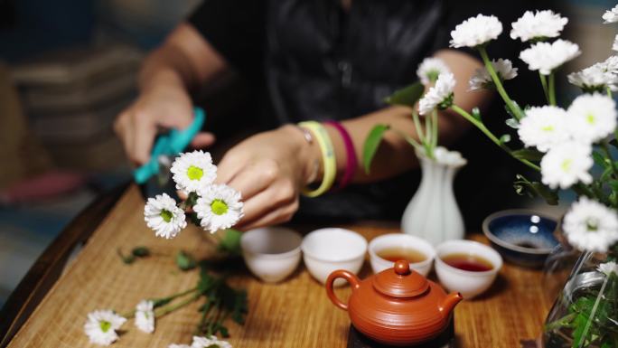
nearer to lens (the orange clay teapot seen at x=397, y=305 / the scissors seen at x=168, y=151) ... the orange clay teapot
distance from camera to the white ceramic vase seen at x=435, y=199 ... 39 inches
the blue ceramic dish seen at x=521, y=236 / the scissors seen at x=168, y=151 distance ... 16 inches
